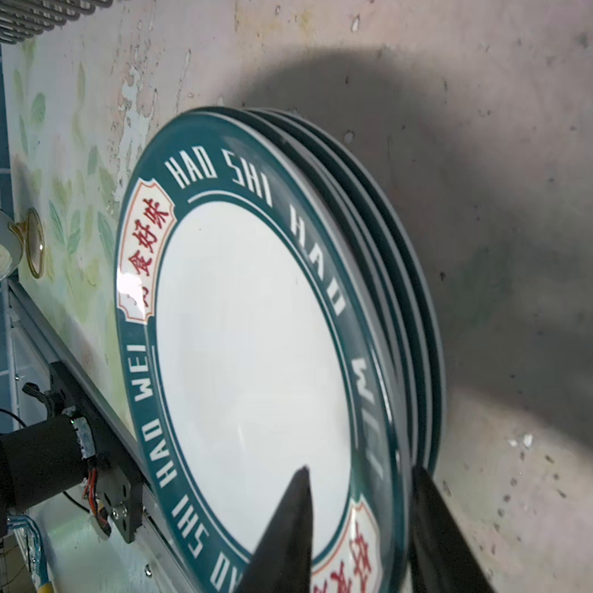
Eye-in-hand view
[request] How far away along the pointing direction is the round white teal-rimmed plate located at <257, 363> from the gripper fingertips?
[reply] Looks like 2.5 in.
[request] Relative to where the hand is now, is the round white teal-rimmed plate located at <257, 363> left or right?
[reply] left
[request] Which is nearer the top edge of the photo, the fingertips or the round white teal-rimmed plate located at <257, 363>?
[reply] The round white teal-rimmed plate located at <257, 363> is nearer the top of the photo than the fingertips.
